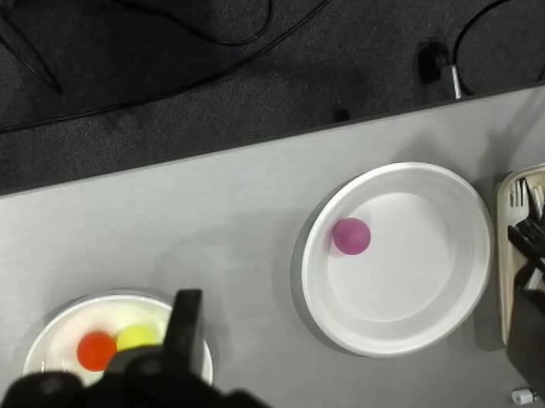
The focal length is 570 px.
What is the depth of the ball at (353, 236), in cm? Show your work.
Actual size ≈ 4.0 cm
Edges: (331, 236), (370, 236)
Apparent size = 370 - 331 = 39 px
Distance from the camera = focal length · actual size / apparent size = 570 · 4.0 / 39 = 58.5 cm
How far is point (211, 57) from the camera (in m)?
1.258
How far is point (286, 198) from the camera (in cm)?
60.0
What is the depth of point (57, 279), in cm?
57.4
